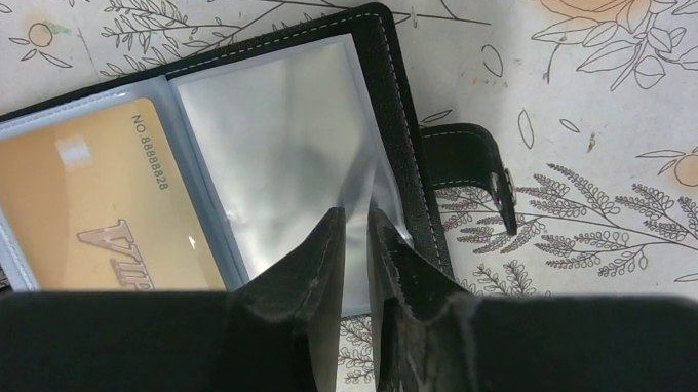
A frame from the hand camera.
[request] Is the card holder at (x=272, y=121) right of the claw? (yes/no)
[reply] no
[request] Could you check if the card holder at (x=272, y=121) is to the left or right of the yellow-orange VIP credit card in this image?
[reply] right
